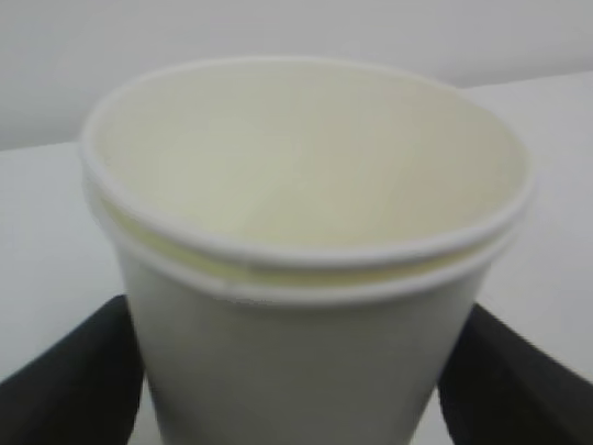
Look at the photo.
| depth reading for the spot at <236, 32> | 298 mm |
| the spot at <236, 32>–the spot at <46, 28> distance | 98 mm |
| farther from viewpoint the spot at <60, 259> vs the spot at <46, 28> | the spot at <46, 28> |
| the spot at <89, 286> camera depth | 183 mm |
